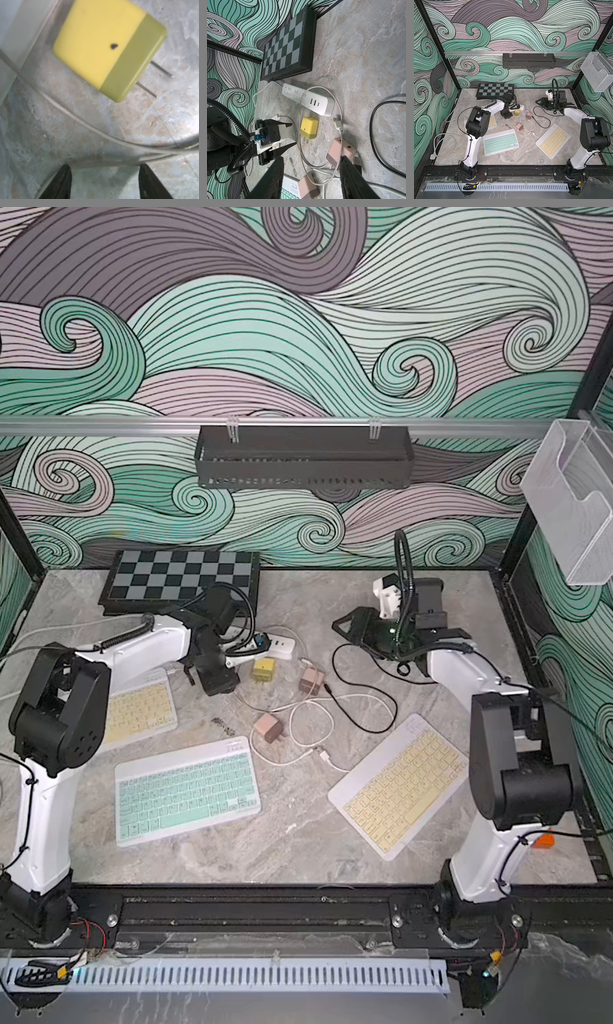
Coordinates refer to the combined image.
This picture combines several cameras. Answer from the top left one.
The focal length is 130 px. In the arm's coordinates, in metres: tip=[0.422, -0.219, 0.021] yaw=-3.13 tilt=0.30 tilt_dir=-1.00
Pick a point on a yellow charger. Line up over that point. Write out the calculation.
Yellow charger: pixel (102, 43)
Going straight down, the gripper lands at: (107, 156)
Gap right in the picture: about 0.001 m
Gap up in the picture: about 0.080 m
Picture right, in the arm's axes = (cos(yaw), sin(yaw)) = (cos(-3.13), sin(-3.13)) = (-1.000, -0.012)
Picture up, in the arm's axes = (-sin(yaw), cos(yaw)) = (0.012, -1.000)
Move = gap right * picture right + gap up * picture up = 0.001 * (-1.000, -0.012) + 0.080 * (0.012, -1.000) = (0.000, -0.080) m
Goal = tip + move = (0.422, -0.219) + (0.000, -0.080) = (0.422, -0.299) m
Distance to move = sqrt(0.000^2 + (-0.080)^2) = 0.080 m
Lined up before the move (within 0.02 m)? 0.080 >= 0.02, so no
